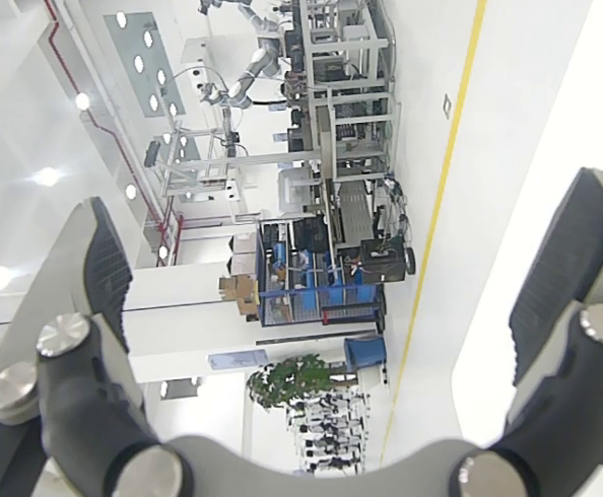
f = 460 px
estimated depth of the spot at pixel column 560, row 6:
1.42 meters
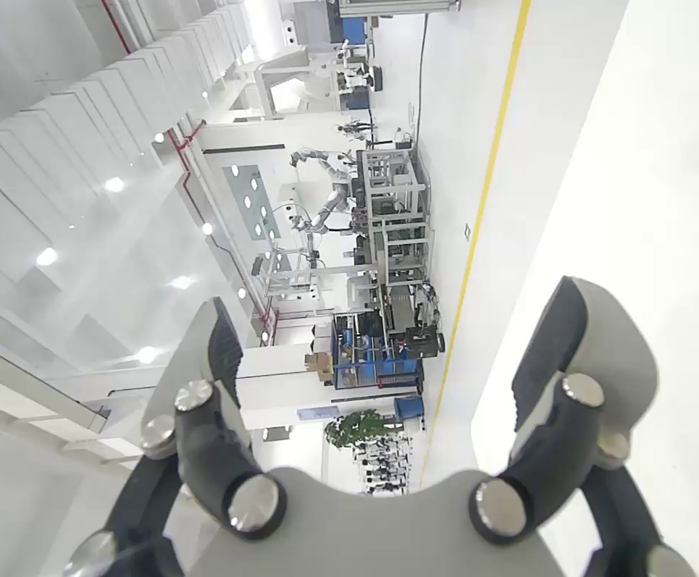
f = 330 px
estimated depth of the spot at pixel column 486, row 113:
2.13 meters
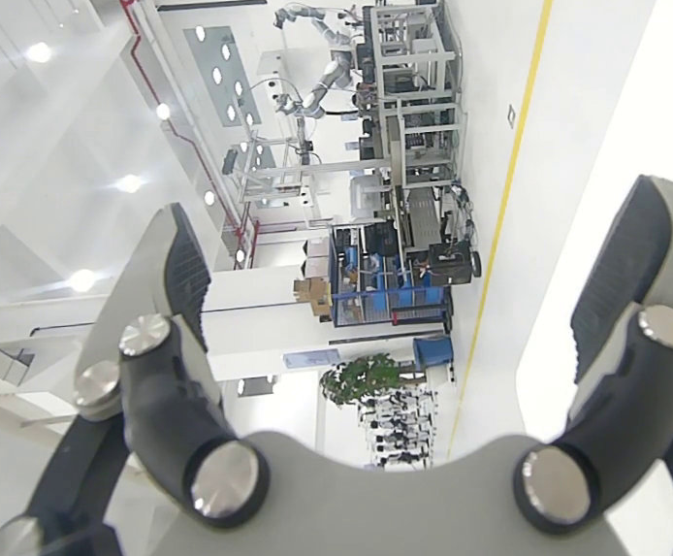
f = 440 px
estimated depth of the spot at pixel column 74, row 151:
5.07 meters
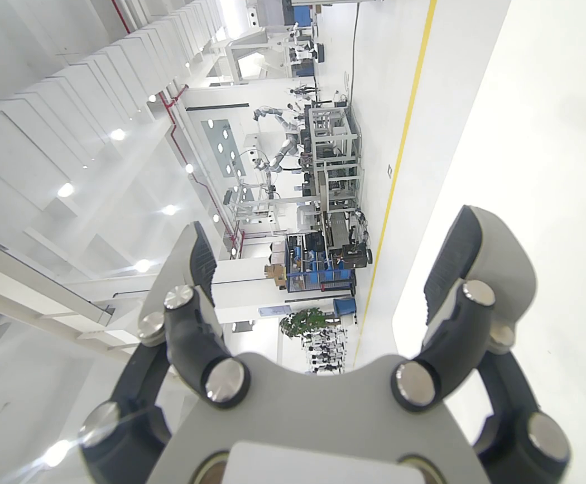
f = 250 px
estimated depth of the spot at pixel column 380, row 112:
2.68 meters
